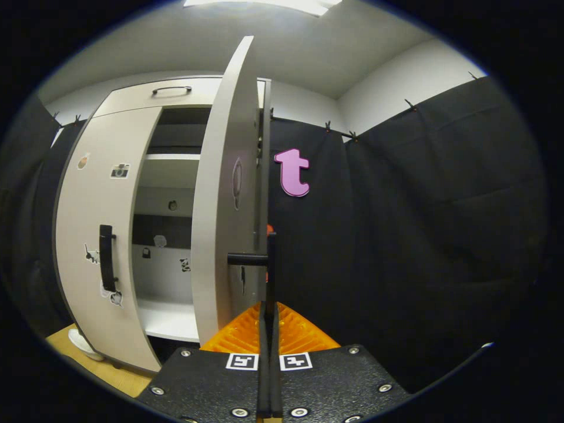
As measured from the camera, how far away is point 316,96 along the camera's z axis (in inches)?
82.21

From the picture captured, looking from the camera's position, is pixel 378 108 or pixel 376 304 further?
pixel 378 108

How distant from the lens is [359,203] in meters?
1.06

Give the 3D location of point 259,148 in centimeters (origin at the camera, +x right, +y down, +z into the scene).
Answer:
(-4.7, -16.0, 39.7)

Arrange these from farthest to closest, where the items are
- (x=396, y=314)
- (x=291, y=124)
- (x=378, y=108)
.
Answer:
(x=378, y=108), (x=291, y=124), (x=396, y=314)

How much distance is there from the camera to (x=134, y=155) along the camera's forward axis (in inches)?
12.01

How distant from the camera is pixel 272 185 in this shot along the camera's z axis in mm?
939

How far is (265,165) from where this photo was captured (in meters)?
0.39

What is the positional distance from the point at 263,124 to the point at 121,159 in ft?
1.14

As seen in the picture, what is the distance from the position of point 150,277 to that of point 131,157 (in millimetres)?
512

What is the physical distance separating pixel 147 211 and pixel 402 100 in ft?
6.99

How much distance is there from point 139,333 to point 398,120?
146.6 cm

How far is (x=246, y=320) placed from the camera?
108 mm

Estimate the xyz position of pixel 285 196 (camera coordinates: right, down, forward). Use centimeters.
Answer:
(2.0, -8.6, 95.0)

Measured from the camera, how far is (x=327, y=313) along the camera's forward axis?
879 mm

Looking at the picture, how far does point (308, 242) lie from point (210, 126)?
2.849 feet

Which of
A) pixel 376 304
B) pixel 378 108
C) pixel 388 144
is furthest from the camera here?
pixel 378 108

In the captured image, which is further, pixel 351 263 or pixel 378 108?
pixel 378 108

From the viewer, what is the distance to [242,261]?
0.428 ft

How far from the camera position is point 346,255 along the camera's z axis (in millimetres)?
987

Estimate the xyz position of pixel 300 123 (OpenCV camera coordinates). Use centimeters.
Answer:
(13.1, -64.7, 110.4)

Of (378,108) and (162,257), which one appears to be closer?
(162,257)

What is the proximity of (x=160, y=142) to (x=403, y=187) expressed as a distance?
1.09 metres
